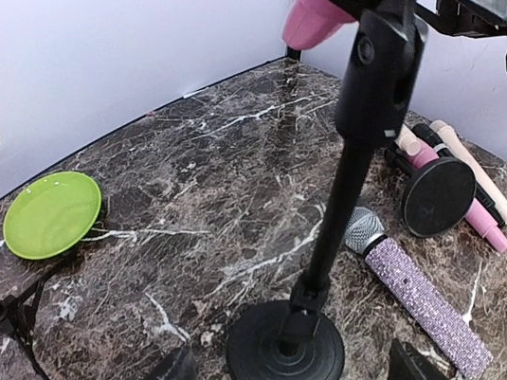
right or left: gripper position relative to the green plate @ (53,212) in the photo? Right
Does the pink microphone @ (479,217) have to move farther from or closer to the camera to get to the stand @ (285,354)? Closer
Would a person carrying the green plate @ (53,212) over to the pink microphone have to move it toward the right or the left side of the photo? Right
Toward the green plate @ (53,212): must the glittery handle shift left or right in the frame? Left
